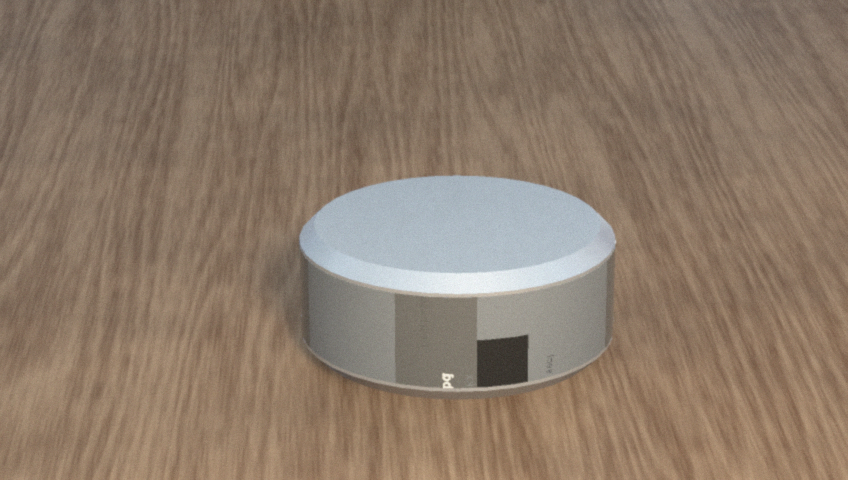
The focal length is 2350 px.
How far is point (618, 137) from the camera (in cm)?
81.4
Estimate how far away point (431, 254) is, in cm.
60.8
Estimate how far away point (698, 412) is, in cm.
59.9
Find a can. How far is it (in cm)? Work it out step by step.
Location: (457, 286)
Edge pixels: (300, 288), (613, 288)
Size in pixels = 613 - 300 = 313 px
Actual size ≈ 8.3 cm
Depth = focal length × actual size / size in pixels = 2350 × 8.3 / 313 = 62.3 cm
